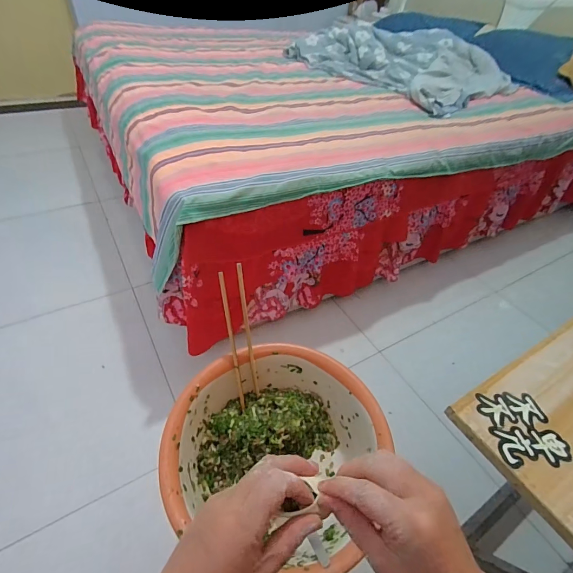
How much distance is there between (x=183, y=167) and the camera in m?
0.753

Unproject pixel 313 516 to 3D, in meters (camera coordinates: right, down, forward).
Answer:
(0.020, 0.174, 0.255)

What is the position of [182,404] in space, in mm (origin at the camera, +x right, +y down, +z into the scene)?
(-142, 160, 459)

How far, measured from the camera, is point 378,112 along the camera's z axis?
1096 millimetres

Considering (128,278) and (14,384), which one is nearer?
(14,384)

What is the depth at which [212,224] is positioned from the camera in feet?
2.351

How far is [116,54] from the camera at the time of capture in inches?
51.20

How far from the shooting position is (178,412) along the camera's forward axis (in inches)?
17.76

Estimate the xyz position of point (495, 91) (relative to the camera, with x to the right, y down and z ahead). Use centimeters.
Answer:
(87.4, -81.8, 141.1)

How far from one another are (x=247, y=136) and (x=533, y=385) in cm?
78.7

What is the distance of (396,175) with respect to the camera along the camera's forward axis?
905mm

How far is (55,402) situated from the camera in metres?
0.853

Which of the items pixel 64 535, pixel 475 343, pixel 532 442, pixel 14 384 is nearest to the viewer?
pixel 532 442

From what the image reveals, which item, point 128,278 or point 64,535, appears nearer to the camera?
point 64,535

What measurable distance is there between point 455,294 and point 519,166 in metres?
0.525

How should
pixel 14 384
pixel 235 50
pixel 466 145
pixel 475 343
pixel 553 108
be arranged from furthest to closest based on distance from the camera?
pixel 235 50 > pixel 553 108 > pixel 475 343 > pixel 466 145 > pixel 14 384

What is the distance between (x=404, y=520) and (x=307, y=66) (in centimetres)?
167.2

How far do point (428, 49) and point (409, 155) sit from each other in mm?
914

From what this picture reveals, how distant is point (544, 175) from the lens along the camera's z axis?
1337 millimetres

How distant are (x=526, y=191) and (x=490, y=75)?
68.9cm

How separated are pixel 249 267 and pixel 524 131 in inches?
44.20

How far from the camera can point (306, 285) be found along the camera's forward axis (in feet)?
3.290

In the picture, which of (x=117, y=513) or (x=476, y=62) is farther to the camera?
(x=476, y=62)
